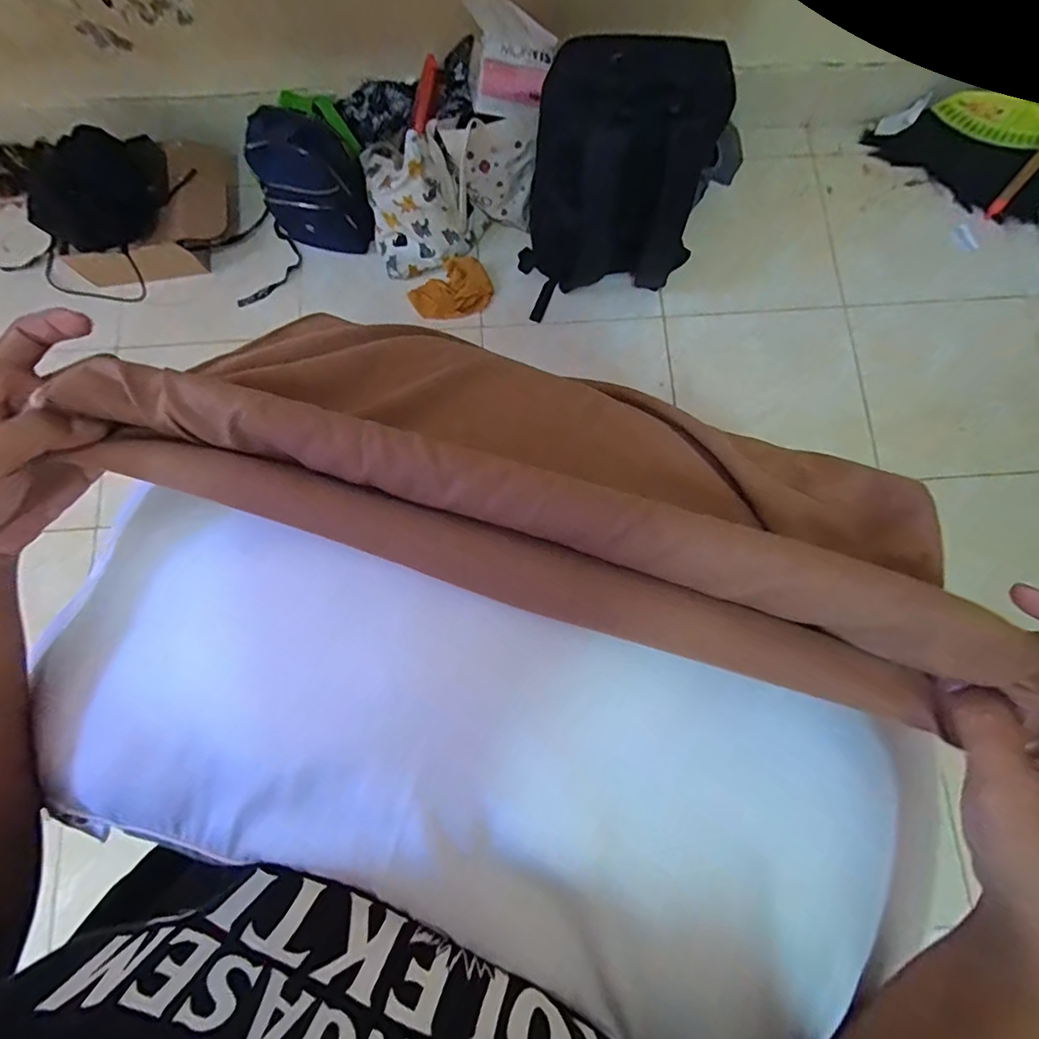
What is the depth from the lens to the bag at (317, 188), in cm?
101.8
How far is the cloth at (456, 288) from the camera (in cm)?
111.8
